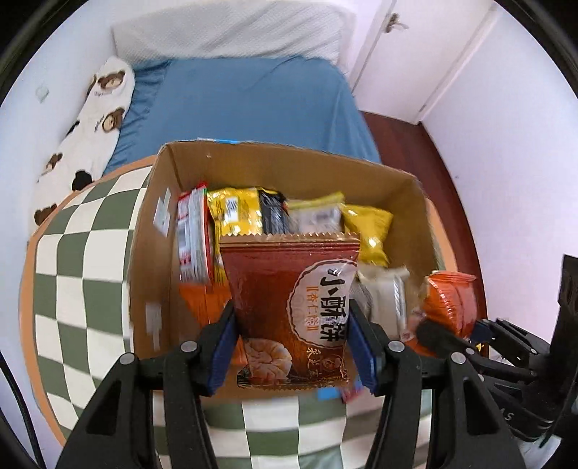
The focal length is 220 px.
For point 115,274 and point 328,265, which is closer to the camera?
point 328,265

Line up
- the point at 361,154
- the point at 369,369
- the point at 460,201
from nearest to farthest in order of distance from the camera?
the point at 369,369
the point at 361,154
the point at 460,201

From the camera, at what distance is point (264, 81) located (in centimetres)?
106.4

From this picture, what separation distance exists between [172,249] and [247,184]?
13.3 centimetres

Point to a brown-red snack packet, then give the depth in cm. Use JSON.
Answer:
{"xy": [293, 307], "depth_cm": 9.5}

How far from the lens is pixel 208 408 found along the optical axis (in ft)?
0.743

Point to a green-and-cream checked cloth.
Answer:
(83, 260)

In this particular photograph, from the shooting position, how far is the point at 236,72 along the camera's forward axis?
1030mm

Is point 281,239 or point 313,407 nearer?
point 281,239

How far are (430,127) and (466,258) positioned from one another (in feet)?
4.215

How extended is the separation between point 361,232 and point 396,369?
0.875 ft

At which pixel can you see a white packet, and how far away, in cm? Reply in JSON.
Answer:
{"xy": [387, 292], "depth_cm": 28.0}

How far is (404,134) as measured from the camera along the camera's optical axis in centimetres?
169.9

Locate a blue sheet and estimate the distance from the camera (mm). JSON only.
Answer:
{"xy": [253, 101], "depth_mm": 1010}

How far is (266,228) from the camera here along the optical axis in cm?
27.0

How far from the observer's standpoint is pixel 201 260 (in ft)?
0.790

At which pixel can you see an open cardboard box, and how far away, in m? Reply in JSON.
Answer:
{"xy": [275, 159], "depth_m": 0.251}

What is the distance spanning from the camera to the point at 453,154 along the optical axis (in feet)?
4.840

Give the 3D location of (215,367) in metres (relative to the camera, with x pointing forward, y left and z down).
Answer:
(0.067, 0.028, 0.045)

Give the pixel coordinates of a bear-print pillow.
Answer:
[94, 123]

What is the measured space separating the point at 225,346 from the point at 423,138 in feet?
7.862

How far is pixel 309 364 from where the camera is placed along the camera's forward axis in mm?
105

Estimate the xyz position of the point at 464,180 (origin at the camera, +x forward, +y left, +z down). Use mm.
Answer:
(1430, -1461, -528)
